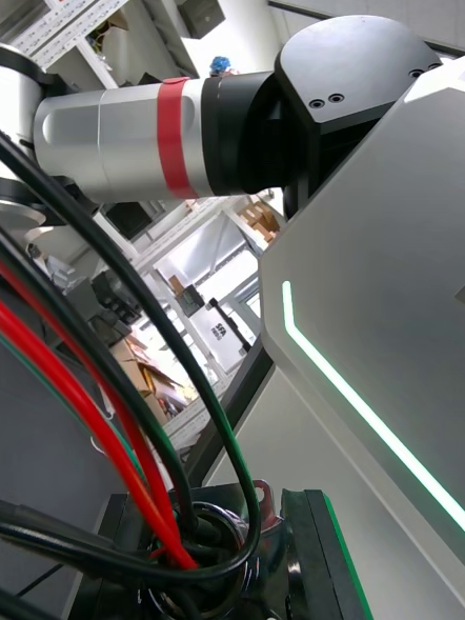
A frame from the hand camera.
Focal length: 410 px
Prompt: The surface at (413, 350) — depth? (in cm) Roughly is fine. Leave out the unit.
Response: 14

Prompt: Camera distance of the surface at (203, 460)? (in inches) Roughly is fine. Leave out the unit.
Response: 8

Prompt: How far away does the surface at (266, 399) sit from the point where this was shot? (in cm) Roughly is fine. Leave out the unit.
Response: 18

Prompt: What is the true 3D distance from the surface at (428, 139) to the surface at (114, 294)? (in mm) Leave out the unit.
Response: 2879

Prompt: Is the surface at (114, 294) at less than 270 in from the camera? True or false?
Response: true

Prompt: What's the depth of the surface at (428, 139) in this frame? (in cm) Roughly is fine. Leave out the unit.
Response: 15

